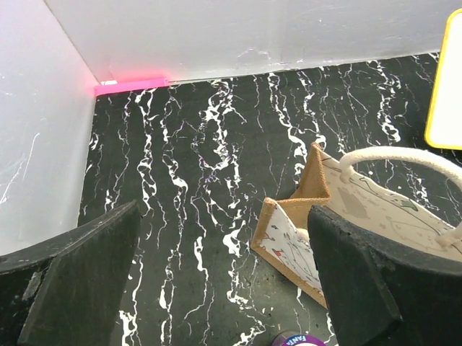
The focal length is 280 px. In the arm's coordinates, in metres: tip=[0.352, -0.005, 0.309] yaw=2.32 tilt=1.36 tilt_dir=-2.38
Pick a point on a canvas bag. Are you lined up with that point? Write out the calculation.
Canvas bag: at (435, 237)
Spot straight below the gripper: (237, 282)
Gap right in the picture ≈ 0.218 m
Gap up in the picture ≈ 0.030 m
Picture right, in the arm's axes = (cos(yaw), sin(yaw)) = (cos(2.32), sin(2.32)) = (-0.681, 0.732)
Picture up, in the arm's axes = (-sin(yaw), cos(yaw)) = (-0.732, -0.681)
Move = gap right · picture right + gap up · picture up = 0.218 · (-0.681, 0.732) + 0.030 · (-0.732, -0.681) = (-0.170, 0.139) m
New position = tip + move = (0.352, -0.005) + (-0.170, 0.139) = (0.182, 0.134) m
Length of the move = √((-0.170)² + 0.139²) = 0.220 m
Lined up (within 0.02 m)? 0.220 ≥ 0.02, so no
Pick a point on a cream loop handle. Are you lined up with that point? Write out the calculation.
Cream loop handle: at (427, 158)
Spot straight below the gripper: (237, 282)
Gap right in the picture ≈ 0.147 m
Gap up in the picture ≈ 0.055 m
Picture right, in the arm's axes = (cos(yaw), sin(yaw)) = (cos(2.32), sin(2.32)) = (-0.681, 0.732)
Picture up, in the arm's axes = (-sin(yaw), cos(yaw)) = (-0.732, -0.681)
Move = gap right · picture right + gap up · picture up = 0.147 · (-0.681, 0.732) + 0.055 · (-0.732, -0.681) = (-0.140, 0.070) m
New position = tip + move = (0.352, -0.005) + (-0.140, 0.070) = (0.212, 0.065) m
Length of the move = √((-0.140)² + 0.070²) = 0.157 m
Lined up (within 0.02 m)? 0.157 ≥ 0.02, so no
